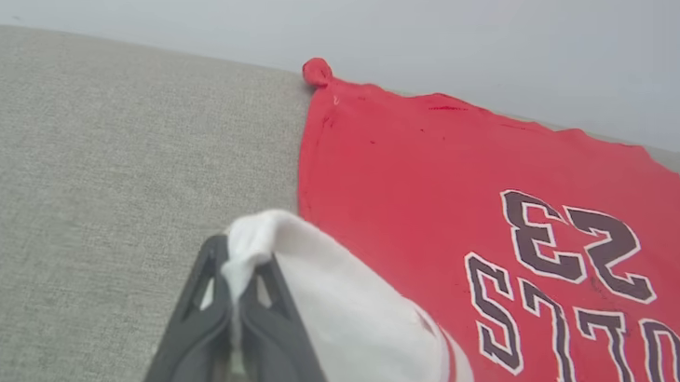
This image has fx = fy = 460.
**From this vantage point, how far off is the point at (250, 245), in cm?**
9.4 centimeters

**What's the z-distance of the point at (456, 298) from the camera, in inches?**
10.2 inches

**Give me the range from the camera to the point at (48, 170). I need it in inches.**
9.8 inches

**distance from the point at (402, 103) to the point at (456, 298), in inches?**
9.1 inches

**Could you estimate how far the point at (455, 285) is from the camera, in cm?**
26.6 centimeters

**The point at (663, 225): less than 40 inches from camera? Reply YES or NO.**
YES

